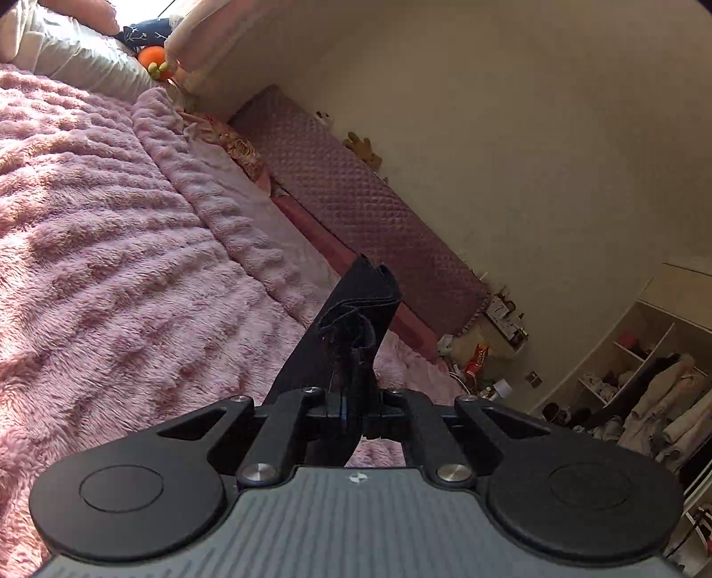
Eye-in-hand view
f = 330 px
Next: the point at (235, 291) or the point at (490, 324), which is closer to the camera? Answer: the point at (235, 291)
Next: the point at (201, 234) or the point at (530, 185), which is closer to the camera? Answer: the point at (201, 234)
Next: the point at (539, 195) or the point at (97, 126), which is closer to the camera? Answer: the point at (97, 126)
